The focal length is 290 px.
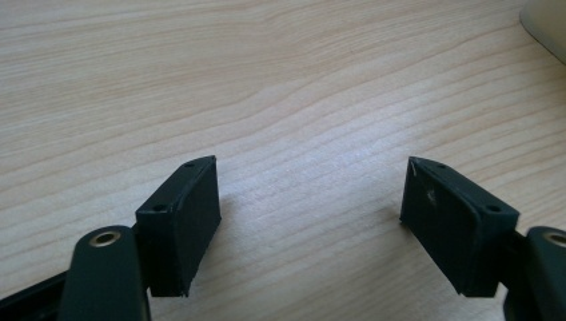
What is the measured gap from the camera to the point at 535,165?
0.381ft

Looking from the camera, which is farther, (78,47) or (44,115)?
(78,47)

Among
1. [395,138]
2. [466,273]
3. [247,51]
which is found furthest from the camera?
[247,51]

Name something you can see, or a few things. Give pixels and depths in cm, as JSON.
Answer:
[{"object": "container", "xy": [547, 26], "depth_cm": 15.0}]

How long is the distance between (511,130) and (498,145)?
0.01 metres

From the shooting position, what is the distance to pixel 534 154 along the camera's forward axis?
0.12 metres

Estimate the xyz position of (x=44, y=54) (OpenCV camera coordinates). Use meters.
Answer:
(-0.120, -0.054, 0.144)

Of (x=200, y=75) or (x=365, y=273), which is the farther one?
(x=200, y=75)

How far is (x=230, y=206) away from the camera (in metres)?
0.11

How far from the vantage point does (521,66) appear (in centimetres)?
14.4

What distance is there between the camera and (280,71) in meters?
0.14

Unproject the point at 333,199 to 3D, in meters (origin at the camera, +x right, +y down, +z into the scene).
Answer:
(0.018, 0.014, 0.108)

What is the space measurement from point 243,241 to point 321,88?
0.252ft

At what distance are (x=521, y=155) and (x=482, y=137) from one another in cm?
1.6

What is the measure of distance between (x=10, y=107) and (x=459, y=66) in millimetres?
211

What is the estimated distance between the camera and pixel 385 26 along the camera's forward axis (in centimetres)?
15.8

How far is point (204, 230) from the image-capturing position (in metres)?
0.08

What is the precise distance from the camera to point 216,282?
0.09 metres
